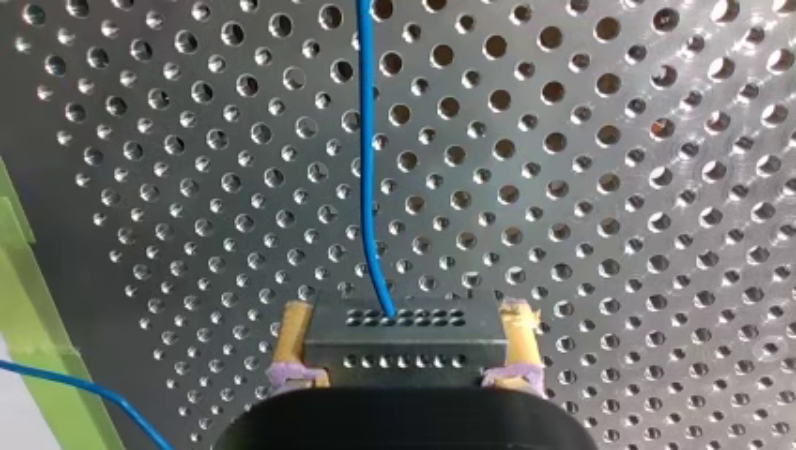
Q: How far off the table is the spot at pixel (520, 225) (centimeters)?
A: 0.0 centimeters
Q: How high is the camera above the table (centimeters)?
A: 22.9 centimeters
